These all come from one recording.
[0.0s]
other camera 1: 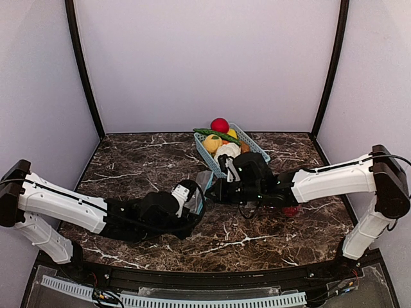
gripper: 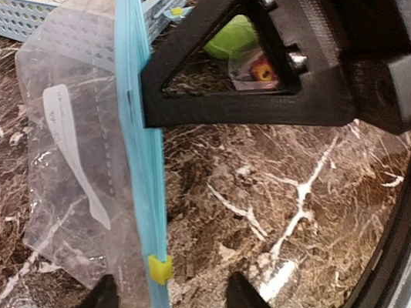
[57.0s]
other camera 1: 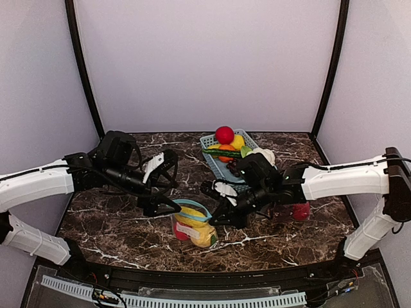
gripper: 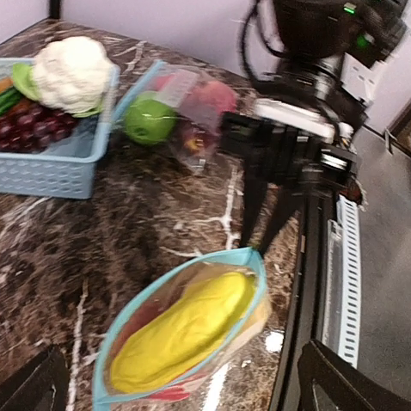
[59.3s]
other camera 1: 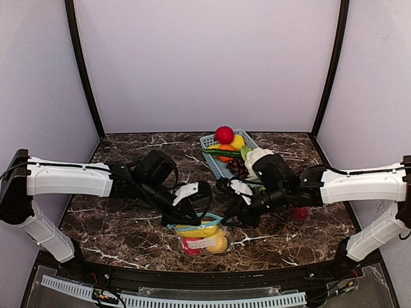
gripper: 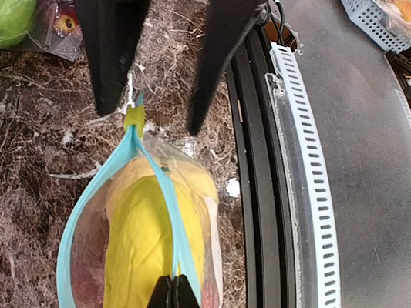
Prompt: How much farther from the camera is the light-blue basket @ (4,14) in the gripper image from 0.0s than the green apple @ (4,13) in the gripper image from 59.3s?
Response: 6.1 centimeters

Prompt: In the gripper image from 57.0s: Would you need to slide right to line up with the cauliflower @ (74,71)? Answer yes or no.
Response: no

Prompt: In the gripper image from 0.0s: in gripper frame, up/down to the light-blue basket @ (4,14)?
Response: up 13.2 centimeters

